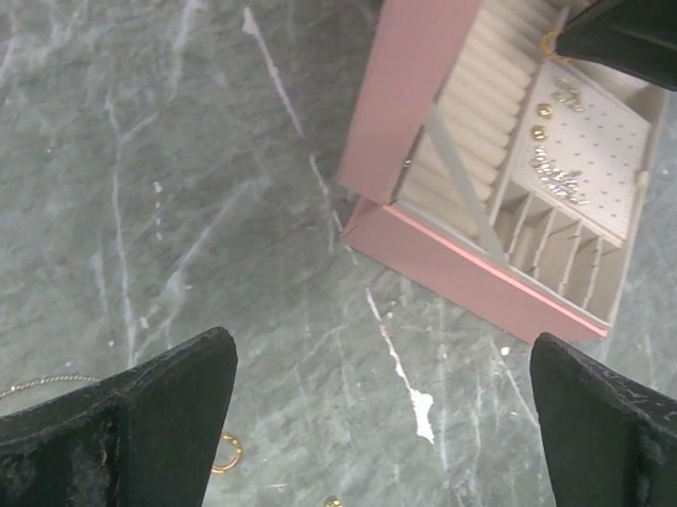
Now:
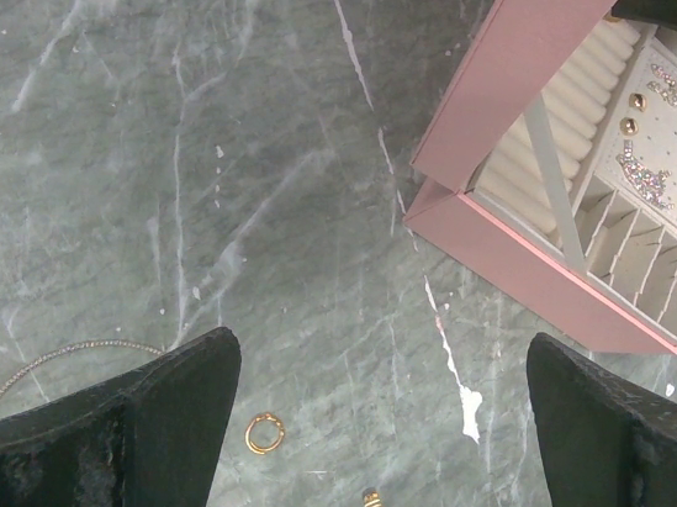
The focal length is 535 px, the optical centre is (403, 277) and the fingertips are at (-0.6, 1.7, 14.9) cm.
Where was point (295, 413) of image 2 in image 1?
[251, 430]
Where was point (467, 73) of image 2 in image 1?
[368, 93]
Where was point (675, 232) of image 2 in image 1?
[591, 225]
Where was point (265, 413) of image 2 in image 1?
[221, 433]
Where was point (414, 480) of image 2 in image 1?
[374, 484]
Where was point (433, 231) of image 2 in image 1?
[367, 244]
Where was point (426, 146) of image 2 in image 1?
[346, 163]
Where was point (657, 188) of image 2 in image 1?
[570, 186]
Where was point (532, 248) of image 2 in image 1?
[459, 250]
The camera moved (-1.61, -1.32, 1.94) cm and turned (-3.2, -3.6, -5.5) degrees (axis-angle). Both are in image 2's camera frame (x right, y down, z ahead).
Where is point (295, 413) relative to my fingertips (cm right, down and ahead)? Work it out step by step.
Same point in image 1: (251, 430)
Lens distortion: small
Without the rotation = (251, 430) rotated by (3.2, 3.6, 5.5) degrees = (276, 383)
Parallax in y = 383 − 413 = -30 px
Pixels from centre = 383 − 277 = 106 px
Depth = (focal length × move down − pixels from centre × move ahead) ÷ parallax = (535 × (-1.32) − 106 × 1.94) ÷ (-30) = (-706.2 − 205.64) ÷ (-30) = -911.84 ÷ (-30) = 30.4 cm
Right of the camera = (x − centre x) × depth ÷ focal length = (295 − 403) × 30.4 ÷ 535 = -6.1 cm
Down from the camera = (y − centre y) × depth ÷ focal length = (413 − 277) × 30.4 ÷ 535 = 7.7 cm
From the fingertips = (right, down, depth) − fingertips = (-6.1, 7.7, 30.4) − (-0.6, 1.7, 14.9) = (-5.5, 6.0, 15.5) cm
Is that point where the fingertips would close? no
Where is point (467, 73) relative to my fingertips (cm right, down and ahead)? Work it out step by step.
Same point in image 1: (368, 93)
Lens distortion: small
Without the rotation = (368, 93) rotated by (3.2, 3.6, 5.5) degrees = (421, 58)
Parallax in x = 421 − 467 = -46 px
Pixels from centre = 421 − 403 = 18 px
Depth = (focal length × move right − pixels from centre × move ahead) ÷ parallax = (535 × (-1.61) − 18 × 1.94) ÷ (-46) = (-861.35 − 34.92) ÷ (-46) = -896.27 ÷ (-46) = 19.5 cm
Right of the camera = (x − centre x) × depth ÷ focal length = (467 − 403) × 19.5 ÷ 535 = 2.3 cm
Down from the camera = (y − centre y) × depth ÷ focal length = (73 − 277) × 19.5 ÷ 535 = -7.4 cm
From the fingertips = (right, down, depth) − fingertips = (2.3, -7.4, 19.5) − (-0.6, 1.7, 14.9) = (2.9, -9.1, 4.6) cm
Is that point where the fingertips would close? no
